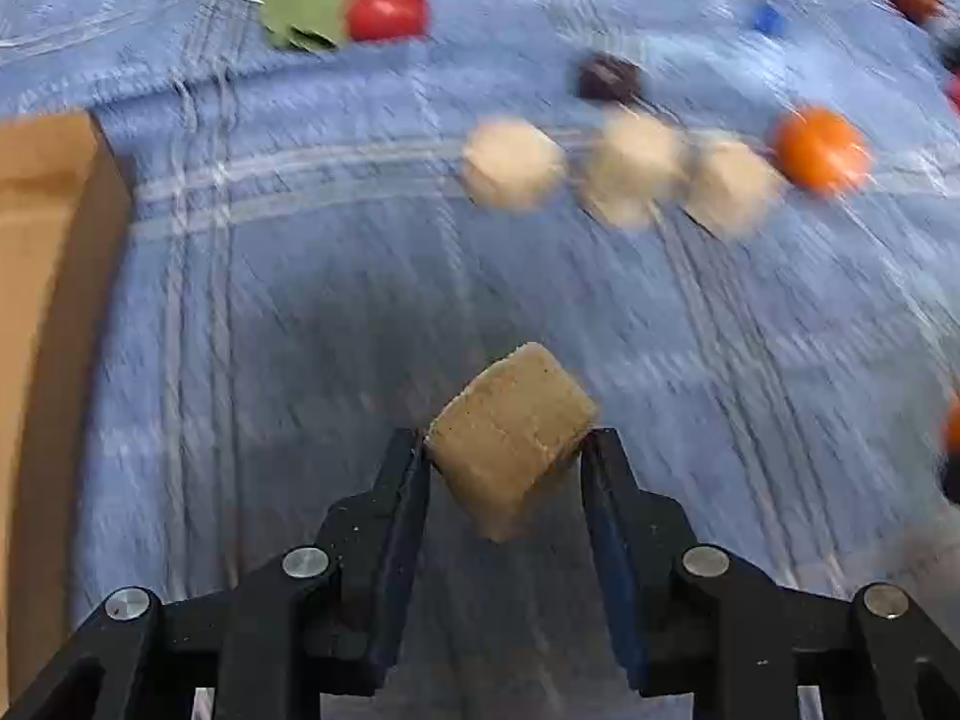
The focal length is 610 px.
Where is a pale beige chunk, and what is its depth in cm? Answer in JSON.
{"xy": [500, 444], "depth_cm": 10.3}
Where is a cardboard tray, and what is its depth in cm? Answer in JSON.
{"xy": [25, 205], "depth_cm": 16.3}
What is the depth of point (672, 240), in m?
0.189
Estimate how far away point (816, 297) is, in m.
0.184
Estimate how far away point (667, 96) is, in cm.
22.2
